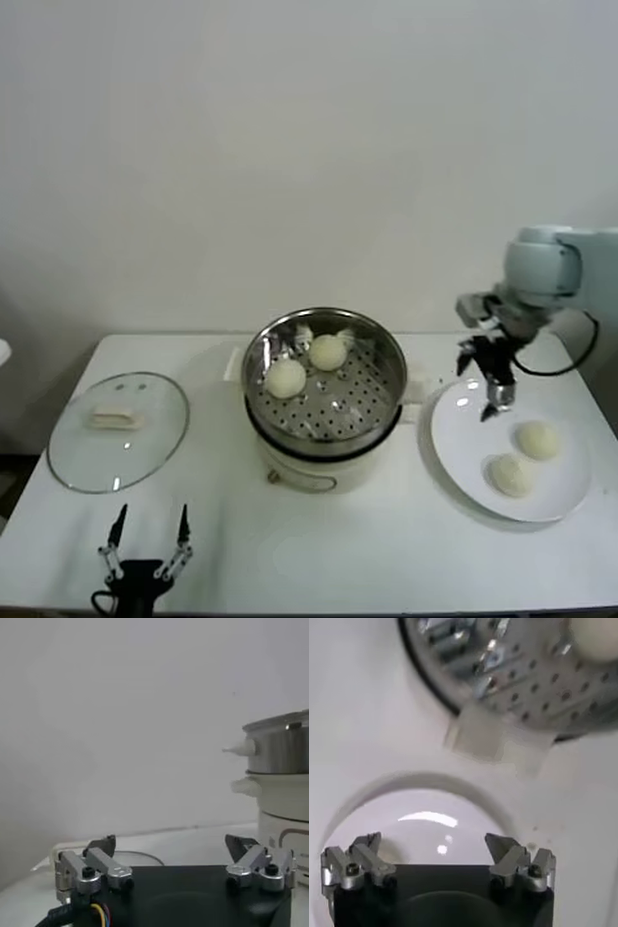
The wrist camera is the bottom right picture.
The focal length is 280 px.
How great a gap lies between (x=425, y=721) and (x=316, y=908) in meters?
0.334

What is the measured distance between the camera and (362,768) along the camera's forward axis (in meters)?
0.415

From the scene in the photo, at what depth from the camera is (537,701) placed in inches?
12.32

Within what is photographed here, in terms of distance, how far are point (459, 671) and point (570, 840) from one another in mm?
335

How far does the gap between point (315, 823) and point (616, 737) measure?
505 millimetres

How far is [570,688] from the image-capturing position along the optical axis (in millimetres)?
320

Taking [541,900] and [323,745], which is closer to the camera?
[541,900]

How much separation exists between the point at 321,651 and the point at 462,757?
274mm

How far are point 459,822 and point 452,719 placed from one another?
0.528ft

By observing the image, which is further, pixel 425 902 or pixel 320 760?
pixel 320 760

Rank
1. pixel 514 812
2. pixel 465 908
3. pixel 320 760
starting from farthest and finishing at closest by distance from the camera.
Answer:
pixel 514 812
pixel 320 760
pixel 465 908

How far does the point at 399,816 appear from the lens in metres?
0.416

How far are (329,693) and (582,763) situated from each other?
42.0 cm

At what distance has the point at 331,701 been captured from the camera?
0.406 meters

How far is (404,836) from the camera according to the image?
0.420 meters

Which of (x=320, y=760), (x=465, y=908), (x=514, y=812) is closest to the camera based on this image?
(x=465, y=908)

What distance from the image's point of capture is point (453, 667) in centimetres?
29.3

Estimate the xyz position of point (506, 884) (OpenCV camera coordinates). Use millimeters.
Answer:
(22, 60, 152)

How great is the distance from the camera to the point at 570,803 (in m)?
0.482

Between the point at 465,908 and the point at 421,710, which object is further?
the point at 421,710

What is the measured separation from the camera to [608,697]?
12.90 inches

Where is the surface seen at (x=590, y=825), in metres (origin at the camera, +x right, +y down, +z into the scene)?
(0.205, 0.087, 0.489)

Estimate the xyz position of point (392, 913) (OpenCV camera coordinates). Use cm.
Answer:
(-3.2, 6.4, 12.2)
